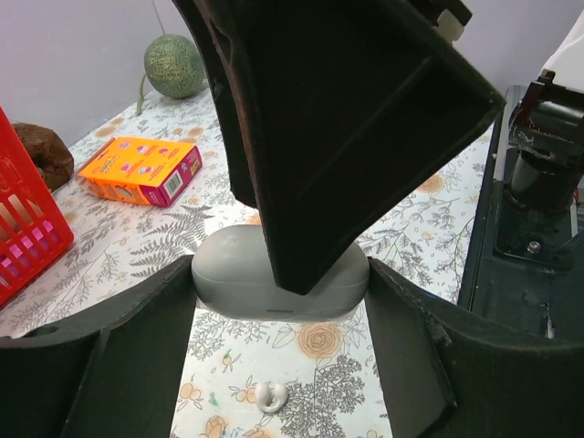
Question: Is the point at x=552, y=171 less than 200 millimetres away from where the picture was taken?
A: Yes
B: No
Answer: B

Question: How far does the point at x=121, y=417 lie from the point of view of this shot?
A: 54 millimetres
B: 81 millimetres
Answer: B

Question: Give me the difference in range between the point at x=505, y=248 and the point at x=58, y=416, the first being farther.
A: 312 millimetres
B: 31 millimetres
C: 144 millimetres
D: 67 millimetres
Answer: A

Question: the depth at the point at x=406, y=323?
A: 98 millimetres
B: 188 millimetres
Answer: A

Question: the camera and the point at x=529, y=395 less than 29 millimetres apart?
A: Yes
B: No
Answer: B

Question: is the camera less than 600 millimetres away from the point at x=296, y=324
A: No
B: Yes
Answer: B

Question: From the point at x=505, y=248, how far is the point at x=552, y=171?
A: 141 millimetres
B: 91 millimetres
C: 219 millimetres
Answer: B

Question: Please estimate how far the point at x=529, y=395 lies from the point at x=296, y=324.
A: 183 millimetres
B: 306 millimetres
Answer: B

